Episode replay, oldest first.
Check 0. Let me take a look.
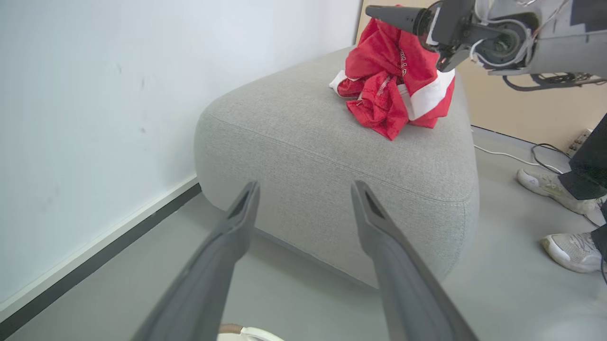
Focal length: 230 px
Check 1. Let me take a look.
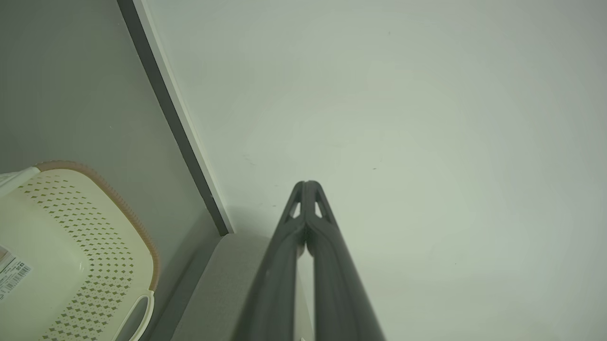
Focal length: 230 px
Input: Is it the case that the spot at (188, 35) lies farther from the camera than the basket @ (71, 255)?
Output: Yes
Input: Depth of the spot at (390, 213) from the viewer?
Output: 73.1 cm
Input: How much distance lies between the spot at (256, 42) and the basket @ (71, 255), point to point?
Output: 56.7 cm
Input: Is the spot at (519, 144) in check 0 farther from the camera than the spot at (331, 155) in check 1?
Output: Yes
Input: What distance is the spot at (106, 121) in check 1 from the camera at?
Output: 46.3 cm
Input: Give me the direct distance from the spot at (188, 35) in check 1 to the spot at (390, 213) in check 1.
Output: 73.1 cm
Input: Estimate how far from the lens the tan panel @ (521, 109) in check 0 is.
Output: 111.9 cm
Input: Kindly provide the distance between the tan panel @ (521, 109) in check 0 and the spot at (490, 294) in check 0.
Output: 107.5 cm
